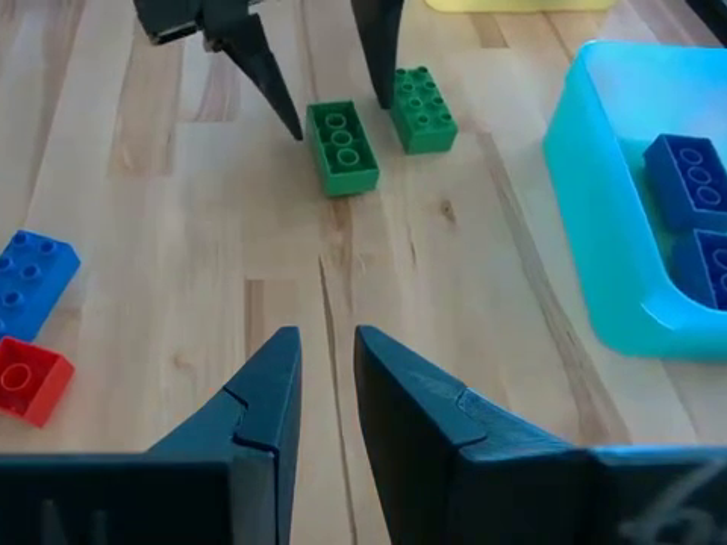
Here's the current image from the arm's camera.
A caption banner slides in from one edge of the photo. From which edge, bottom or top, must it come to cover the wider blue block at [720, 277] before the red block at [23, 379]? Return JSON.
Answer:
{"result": "top"}
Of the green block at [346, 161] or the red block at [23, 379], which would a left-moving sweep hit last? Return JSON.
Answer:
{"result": "the red block"}
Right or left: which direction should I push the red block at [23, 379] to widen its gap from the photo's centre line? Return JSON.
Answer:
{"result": "left"}
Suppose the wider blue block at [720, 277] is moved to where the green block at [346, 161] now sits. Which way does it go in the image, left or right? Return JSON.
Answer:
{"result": "left"}
